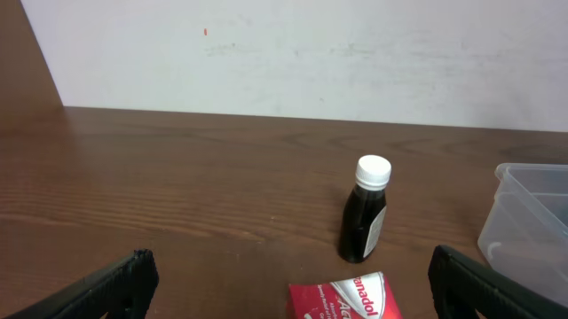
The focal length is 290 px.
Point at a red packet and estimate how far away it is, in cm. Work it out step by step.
Pixel: (353, 298)
Edges: (291, 295), (392, 295)
Apparent size = 392 - 291 = 101 px
Physical size ≈ 8.2 cm
Depth = focal length * physical size / apparent size = 290 * 8.2 / 101 = 23.5 cm
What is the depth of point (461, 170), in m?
0.454
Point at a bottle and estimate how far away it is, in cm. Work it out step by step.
Pixel: (366, 206)
Edges: (346, 204), (385, 214)
Apparent size = sqrt((385 - 346)^2 + (214 - 204)^2) = 40 px
Physical size ≈ 3.8 cm
Depth = focal length * physical size / apparent size = 290 * 3.8 / 40 = 27.6 cm
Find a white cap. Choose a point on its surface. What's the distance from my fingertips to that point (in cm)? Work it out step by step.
Where the fingertips would meet: pixel (283, 261), depth ≈ 9.5 cm
White cap: pixel (374, 167), depth ≈ 25.6 cm
Forward = object depth - fingertip depth = 25.6 - 9.5 = 16.1 cm
Right of the fingertips ≈ 7.9 cm
Down from the fingertips ≈ -2.8 cm
Total distance = sqrt(forward^2 + right^2 + down^2) = sqrt(16.1^2 + 7.9^2 + (-2.8)^2) = 18.2 cm
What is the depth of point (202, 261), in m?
0.299
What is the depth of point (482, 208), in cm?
37.7
